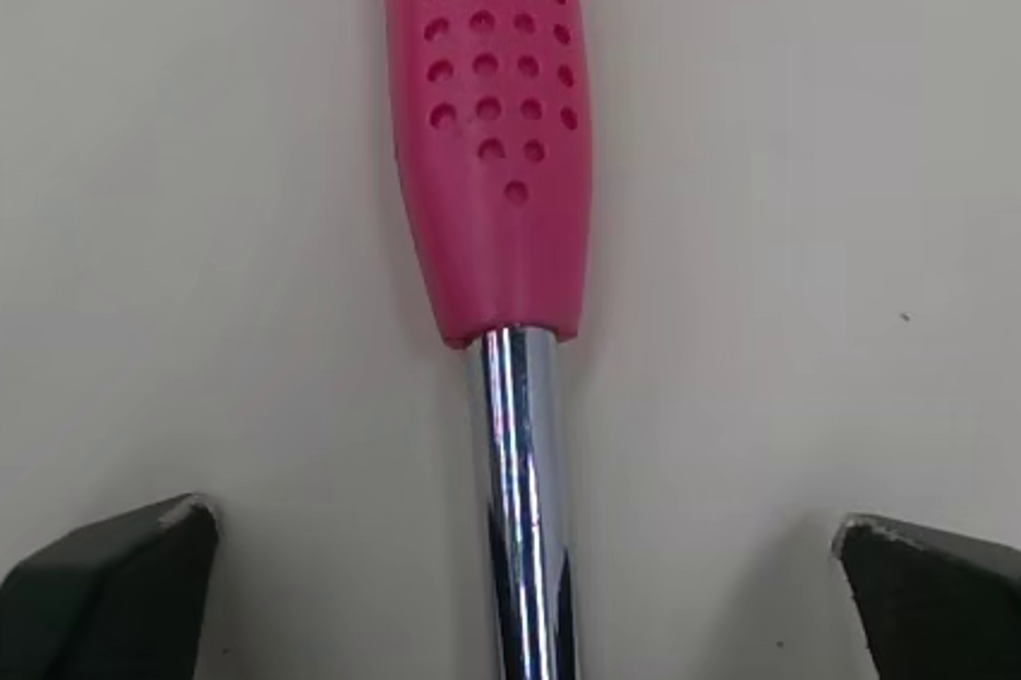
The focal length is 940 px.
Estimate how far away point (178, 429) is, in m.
0.10
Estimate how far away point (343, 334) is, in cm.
10.0
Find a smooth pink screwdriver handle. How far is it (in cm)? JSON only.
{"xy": [487, 34], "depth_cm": 9.3}
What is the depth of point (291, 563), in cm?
9.7
